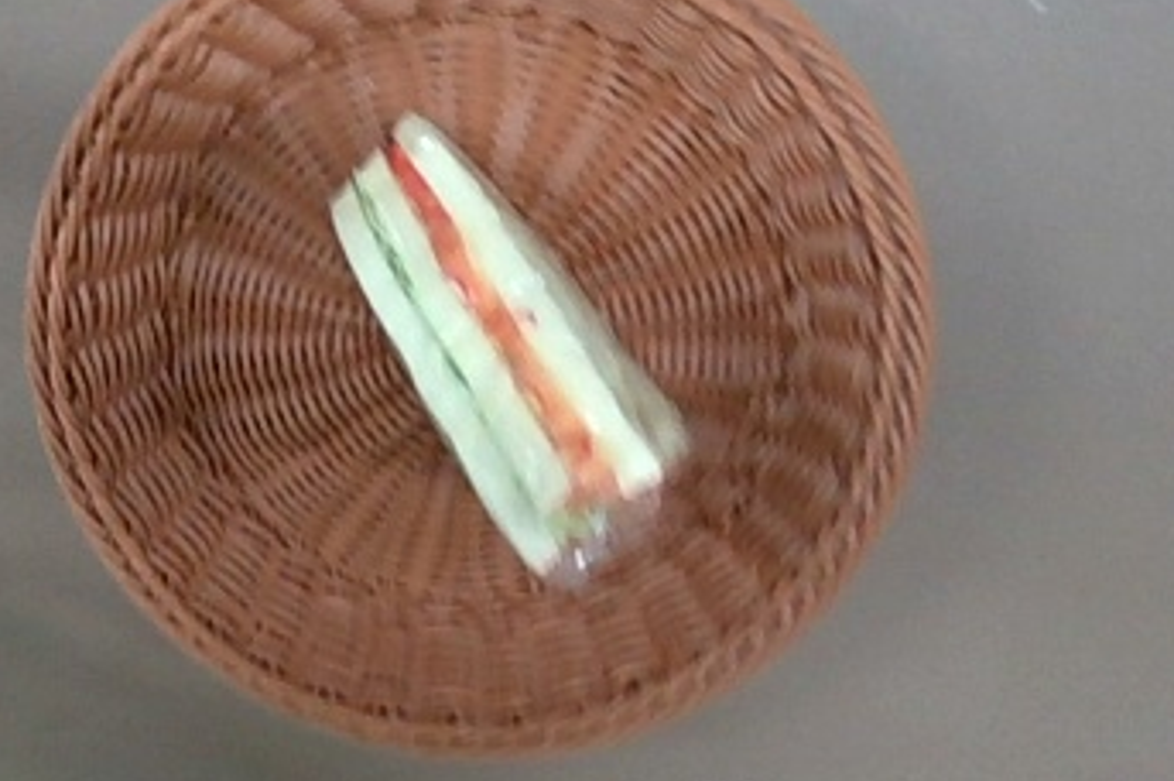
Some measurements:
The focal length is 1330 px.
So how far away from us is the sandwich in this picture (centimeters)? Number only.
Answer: 36.8
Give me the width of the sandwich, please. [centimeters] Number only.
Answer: 5.6
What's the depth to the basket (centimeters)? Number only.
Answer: 49.2
